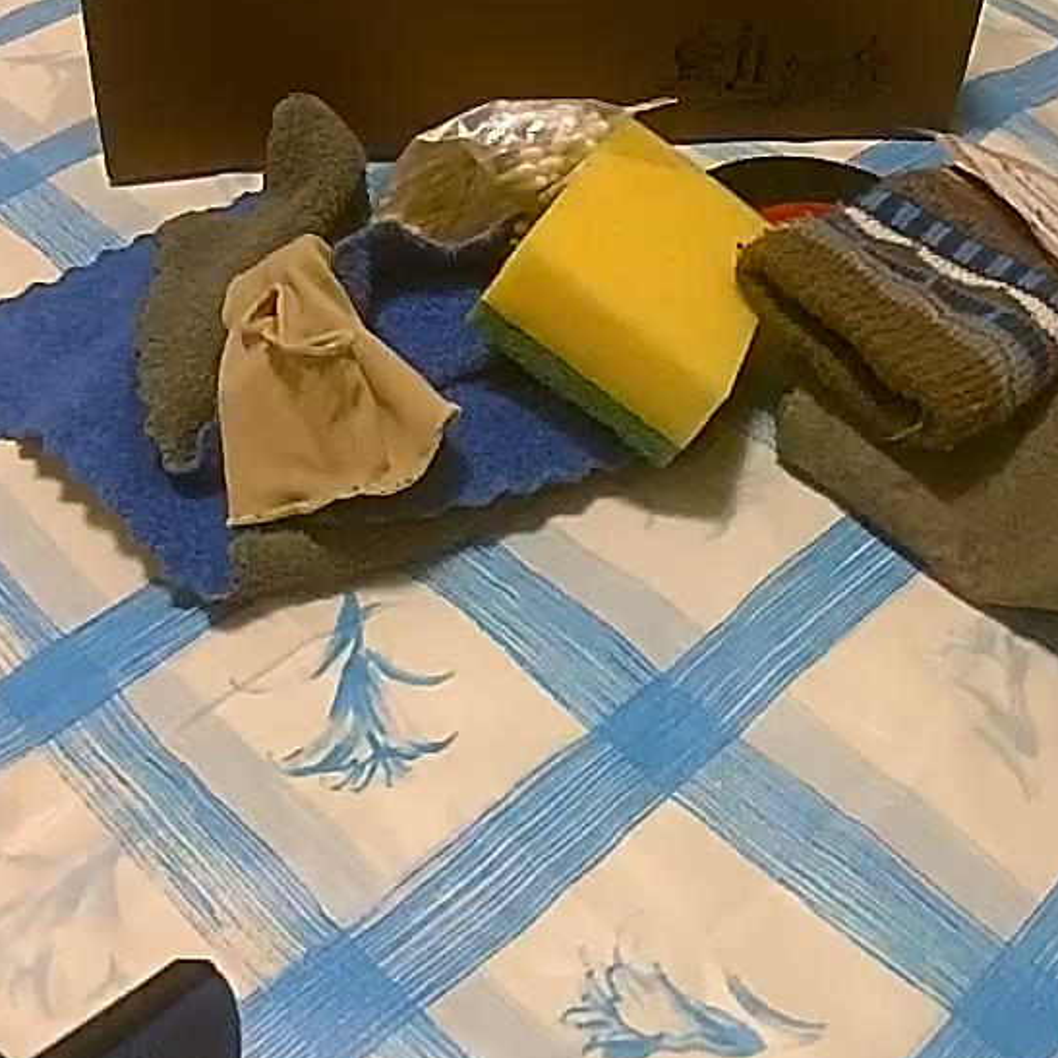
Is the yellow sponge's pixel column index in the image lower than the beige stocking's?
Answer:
No.
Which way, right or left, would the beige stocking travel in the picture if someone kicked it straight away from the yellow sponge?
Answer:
Left.
